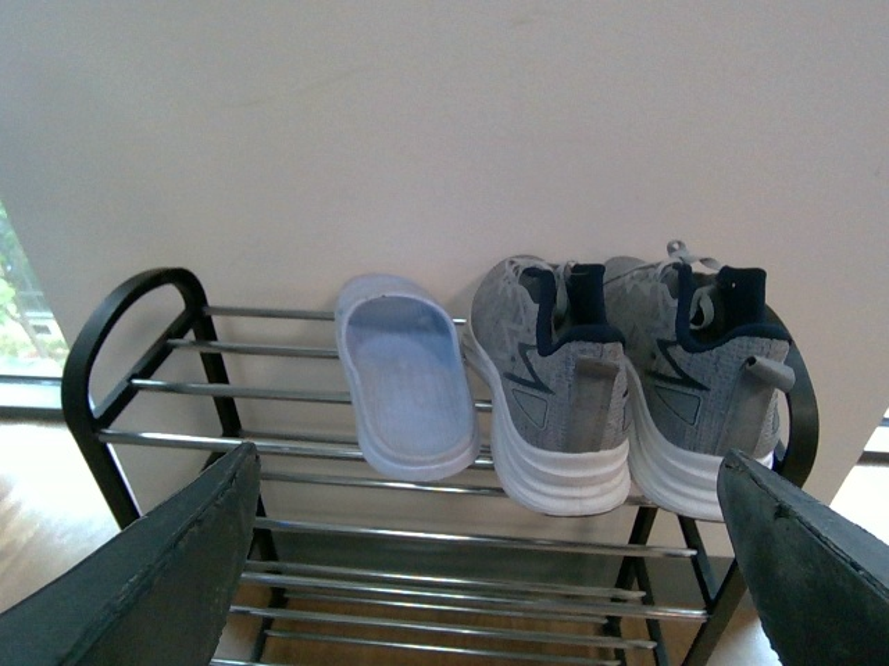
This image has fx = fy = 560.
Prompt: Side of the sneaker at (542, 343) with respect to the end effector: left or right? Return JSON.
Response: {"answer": "right"}

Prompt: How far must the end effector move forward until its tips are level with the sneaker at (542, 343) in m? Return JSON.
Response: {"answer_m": 0.196}

